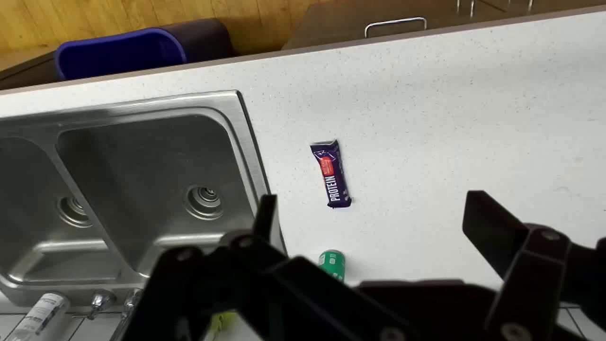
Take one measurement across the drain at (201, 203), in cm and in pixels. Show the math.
Physical size: about 9.1 cm
Edges: (184, 203), (221, 203)
Size in the image = 221 - 184 = 37 px
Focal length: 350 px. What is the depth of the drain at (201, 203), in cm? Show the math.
Distance from the camera = focal length * physical size / size in the image = 350 * 9.1 / 37 = 86.1 cm
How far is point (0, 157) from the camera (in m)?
0.81
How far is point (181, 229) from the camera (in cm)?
93.3
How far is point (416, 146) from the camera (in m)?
0.59
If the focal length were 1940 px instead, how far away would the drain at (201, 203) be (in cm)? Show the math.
Distance from the camera = focal length * physical size / size in the image = 1940 * 9.1 / 37 = 477.1 cm
